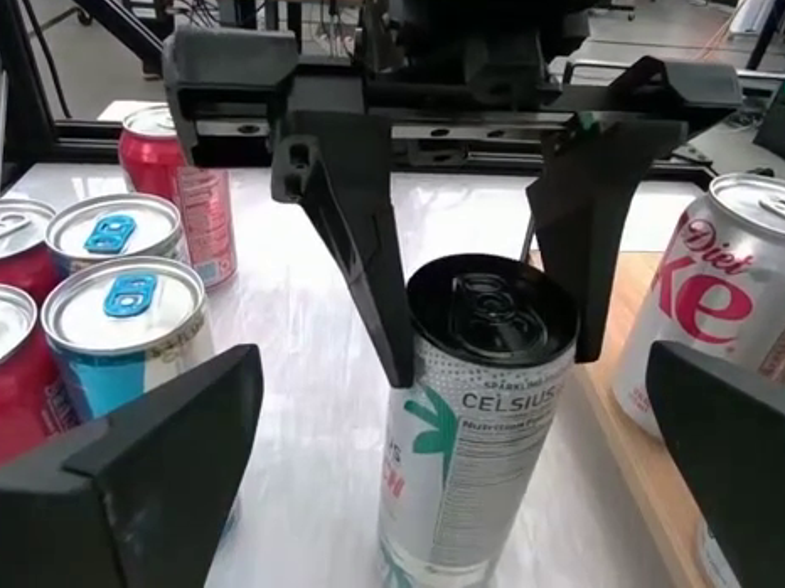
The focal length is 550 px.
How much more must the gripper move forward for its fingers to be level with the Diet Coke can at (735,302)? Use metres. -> About 0.103 m.
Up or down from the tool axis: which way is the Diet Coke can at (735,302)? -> Down.
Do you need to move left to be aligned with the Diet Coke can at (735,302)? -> no
